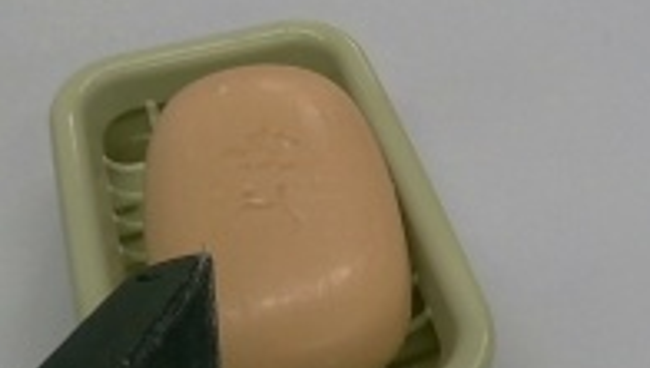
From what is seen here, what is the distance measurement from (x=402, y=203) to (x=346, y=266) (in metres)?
0.032

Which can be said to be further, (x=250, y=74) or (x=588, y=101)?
(x=588, y=101)

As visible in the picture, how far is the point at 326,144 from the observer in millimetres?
169

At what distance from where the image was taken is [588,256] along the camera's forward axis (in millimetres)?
198

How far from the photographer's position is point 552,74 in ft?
0.796

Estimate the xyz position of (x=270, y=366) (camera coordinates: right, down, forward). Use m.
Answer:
(-0.011, 0.037, 0.145)

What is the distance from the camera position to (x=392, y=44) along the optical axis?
25.3cm

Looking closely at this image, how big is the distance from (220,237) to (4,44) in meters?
0.143

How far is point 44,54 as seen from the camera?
0.252 metres

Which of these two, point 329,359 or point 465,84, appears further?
point 465,84

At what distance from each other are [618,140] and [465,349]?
0.110 metres

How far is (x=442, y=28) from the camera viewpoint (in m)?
0.257

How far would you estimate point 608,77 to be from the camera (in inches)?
9.50

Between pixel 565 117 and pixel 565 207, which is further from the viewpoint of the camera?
pixel 565 117

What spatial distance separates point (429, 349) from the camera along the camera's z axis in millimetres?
162

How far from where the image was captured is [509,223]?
206 mm

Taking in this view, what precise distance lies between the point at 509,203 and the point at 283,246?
8.6 cm

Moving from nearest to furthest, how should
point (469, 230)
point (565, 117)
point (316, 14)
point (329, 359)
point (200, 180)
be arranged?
1. point (329, 359)
2. point (200, 180)
3. point (469, 230)
4. point (565, 117)
5. point (316, 14)

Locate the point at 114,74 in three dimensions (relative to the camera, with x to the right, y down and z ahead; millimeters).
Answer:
(-56, -29, 201)

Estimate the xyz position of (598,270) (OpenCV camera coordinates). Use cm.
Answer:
(7.7, 2.4, 19.5)

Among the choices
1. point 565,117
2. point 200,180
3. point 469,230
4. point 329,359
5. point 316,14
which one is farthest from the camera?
point 316,14

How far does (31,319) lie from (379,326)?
0.098 metres
